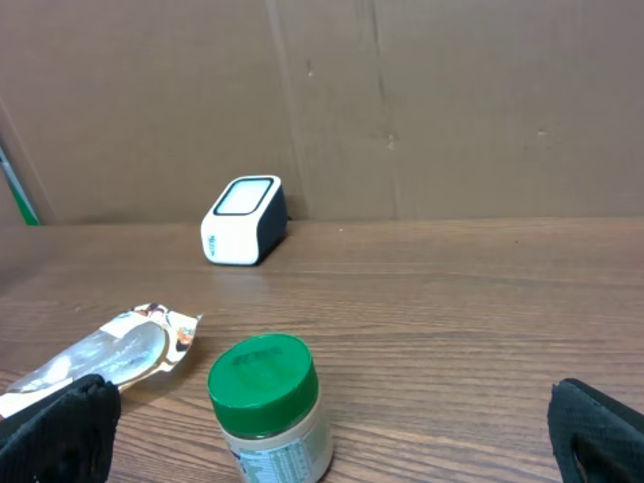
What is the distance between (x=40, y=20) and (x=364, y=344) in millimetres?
765

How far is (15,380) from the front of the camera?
0.45 metres

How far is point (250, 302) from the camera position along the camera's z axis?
506 millimetres

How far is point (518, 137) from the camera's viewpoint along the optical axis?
537mm

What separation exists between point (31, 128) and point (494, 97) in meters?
0.84

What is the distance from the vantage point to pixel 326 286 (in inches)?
19.92

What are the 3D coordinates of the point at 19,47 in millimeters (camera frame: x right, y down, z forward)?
(-530, -341, 781)

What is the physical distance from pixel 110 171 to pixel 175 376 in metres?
0.56

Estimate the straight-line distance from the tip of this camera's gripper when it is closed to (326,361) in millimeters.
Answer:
303

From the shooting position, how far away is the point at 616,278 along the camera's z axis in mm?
417

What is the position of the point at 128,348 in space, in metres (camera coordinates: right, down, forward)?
(-0.171, 0.095, 0.393)

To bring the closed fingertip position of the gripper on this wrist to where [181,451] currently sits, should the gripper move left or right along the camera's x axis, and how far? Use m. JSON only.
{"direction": "left", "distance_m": 0.108}

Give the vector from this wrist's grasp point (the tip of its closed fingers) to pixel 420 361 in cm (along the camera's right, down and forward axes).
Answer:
(8.0, 6.8, 27.2)

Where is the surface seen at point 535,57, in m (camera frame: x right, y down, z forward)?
(0.249, -0.215, 0.491)

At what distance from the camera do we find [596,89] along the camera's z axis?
0.48 meters

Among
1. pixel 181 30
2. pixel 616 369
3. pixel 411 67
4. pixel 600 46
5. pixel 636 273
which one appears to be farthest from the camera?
pixel 181 30

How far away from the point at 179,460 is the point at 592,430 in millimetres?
314

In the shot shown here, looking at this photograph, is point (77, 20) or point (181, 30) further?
point (77, 20)

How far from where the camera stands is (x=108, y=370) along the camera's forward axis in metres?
0.38

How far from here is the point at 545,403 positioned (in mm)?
304

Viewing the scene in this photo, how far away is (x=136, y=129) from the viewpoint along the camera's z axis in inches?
30.09

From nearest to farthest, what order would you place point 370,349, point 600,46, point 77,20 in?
point 370,349 → point 600,46 → point 77,20

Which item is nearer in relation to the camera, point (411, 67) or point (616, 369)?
point (616, 369)

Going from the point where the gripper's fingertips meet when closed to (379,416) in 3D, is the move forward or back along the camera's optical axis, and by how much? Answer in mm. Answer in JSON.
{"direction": "forward", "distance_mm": 227}

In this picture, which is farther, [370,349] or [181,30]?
[181,30]

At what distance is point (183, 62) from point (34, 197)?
52.5 centimetres

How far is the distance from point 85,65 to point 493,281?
73.1 cm
